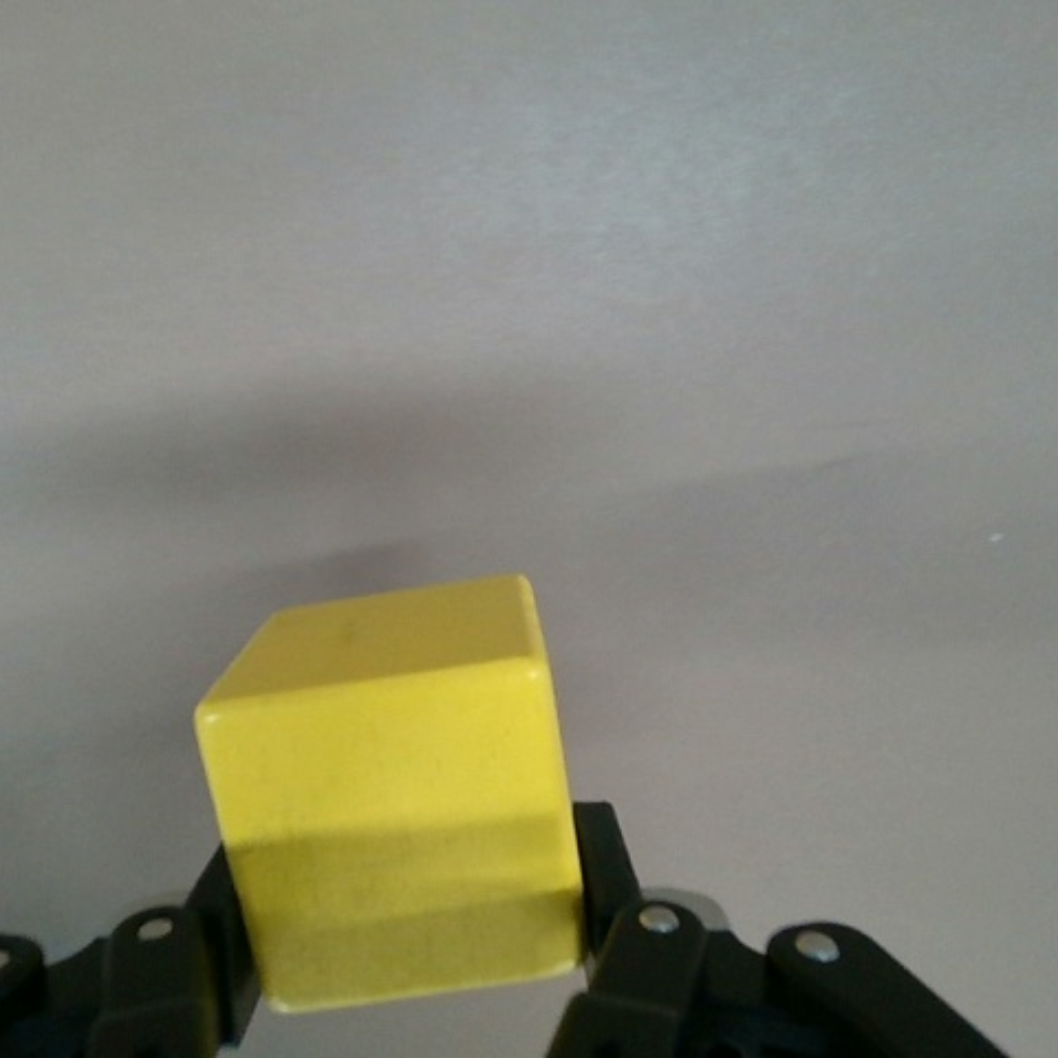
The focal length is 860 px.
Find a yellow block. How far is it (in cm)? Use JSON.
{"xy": [380, 732], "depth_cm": 11.6}
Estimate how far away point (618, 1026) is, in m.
0.09
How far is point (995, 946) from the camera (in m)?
0.28
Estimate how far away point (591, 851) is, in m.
0.14
